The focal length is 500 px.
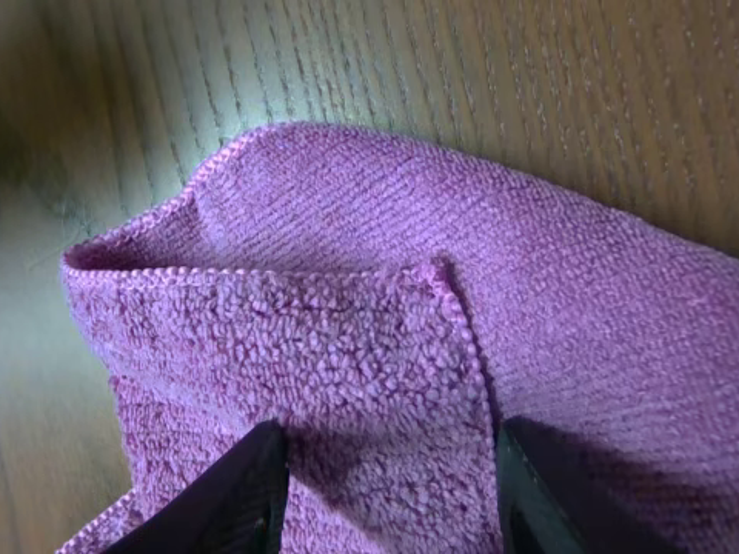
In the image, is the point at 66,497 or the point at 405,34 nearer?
the point at 405,34

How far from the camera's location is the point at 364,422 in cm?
9.8

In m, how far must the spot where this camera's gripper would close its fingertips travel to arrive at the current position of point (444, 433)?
0.012

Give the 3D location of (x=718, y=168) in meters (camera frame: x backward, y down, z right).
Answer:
(-0.097, -0.022, 0.070)

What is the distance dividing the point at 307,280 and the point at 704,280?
6.8 cm

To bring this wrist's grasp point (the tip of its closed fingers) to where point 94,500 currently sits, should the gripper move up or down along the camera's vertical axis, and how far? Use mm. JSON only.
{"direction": "down", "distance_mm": 34}

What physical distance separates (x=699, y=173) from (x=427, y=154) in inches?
2.17

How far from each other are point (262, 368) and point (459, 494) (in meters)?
0.046

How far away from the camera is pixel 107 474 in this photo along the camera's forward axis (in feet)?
0.493

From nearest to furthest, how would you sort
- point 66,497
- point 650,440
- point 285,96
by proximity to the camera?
point 650,440
point 285,96
point 66,497

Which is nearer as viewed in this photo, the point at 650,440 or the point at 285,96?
the point at 650,440

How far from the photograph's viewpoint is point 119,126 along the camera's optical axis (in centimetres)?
13.4

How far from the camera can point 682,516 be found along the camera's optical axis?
0.078m

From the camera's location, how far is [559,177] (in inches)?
4.15

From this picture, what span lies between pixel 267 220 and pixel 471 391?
58mm

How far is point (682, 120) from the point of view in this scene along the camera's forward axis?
0.320ft

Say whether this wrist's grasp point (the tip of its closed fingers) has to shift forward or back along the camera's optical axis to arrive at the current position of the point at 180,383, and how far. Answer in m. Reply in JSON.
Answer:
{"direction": "forward", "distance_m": 0.019}

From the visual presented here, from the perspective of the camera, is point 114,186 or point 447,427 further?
point 114,186

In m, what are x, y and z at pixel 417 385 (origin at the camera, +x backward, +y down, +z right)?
(-0.093, 0.020, 0.009)

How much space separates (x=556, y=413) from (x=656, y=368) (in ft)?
0.060

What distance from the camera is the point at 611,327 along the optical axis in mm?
81

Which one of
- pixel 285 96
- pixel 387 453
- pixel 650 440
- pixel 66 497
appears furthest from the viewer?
pixel 66 497

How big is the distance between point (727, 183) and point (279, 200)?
9.3 centimetres

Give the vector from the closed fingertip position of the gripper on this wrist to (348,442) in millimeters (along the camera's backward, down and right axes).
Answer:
(-6, -1, -7)

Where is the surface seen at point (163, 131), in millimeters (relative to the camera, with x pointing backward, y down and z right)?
(-130, -38, -53)

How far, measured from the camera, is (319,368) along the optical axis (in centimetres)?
9.8

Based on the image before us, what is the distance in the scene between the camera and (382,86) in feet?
0.371
